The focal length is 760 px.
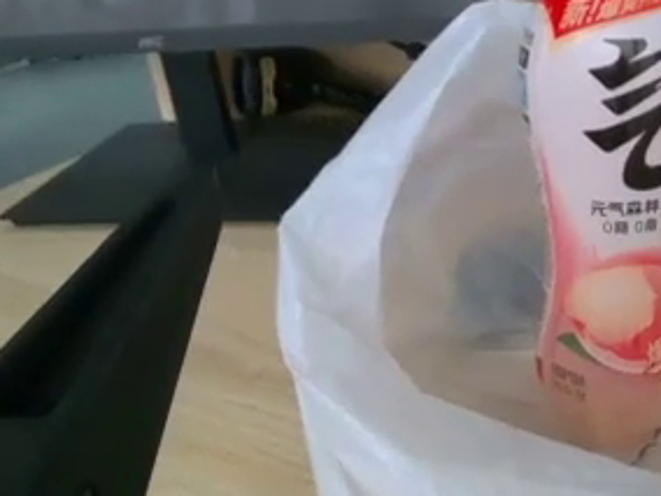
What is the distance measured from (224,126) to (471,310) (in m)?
0.33

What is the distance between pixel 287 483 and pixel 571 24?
0.21m

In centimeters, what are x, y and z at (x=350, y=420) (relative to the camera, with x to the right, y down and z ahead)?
(0.7, 4.9, 22.2)

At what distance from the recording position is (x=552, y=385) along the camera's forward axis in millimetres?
295

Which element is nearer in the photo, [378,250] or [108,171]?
[378,250]

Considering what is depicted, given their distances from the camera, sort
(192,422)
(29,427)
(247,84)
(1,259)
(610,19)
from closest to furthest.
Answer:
1. (29,427)
2. (610,19)
3. (192,422)
4. (1,259)
5. (247,84)

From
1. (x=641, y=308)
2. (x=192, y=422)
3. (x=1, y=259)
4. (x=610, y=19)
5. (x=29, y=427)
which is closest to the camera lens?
(x=29, y=427)

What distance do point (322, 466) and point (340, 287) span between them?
0.05m

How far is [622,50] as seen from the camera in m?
0.22

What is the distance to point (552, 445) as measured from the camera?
25.5 cm

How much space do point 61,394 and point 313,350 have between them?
139mm

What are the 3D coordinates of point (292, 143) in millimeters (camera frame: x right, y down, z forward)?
(-29, -85, 637)

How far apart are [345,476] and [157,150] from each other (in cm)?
49.6

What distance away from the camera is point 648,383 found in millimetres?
270

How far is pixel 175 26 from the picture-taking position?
0.56 m

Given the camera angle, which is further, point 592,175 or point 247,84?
point 247,84

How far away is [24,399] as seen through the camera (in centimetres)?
8.7

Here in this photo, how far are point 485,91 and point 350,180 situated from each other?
65 millimetres

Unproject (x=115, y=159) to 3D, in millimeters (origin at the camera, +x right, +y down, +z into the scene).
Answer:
(-174, -74, 675)

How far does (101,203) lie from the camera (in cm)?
59.4

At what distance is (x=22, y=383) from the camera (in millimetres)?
87

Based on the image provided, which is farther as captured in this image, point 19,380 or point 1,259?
point 1,259

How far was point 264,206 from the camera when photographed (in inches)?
21.32
